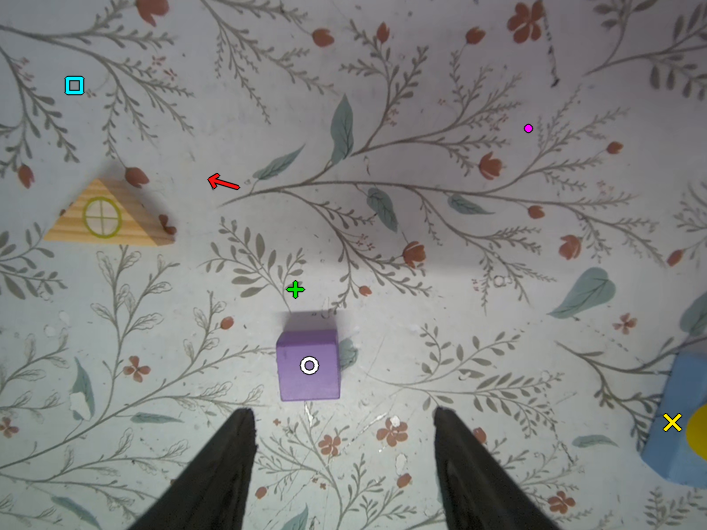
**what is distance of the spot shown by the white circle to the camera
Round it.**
0.15 m

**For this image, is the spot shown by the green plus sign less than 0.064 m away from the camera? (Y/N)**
N

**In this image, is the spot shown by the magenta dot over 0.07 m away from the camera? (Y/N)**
Y

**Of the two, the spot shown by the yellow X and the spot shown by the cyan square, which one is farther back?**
the spot shown by the yellow X

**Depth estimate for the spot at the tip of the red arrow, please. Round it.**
0.14 m

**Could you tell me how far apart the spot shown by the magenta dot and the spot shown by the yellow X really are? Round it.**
0.16 m

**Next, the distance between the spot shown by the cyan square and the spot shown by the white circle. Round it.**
0.17 m

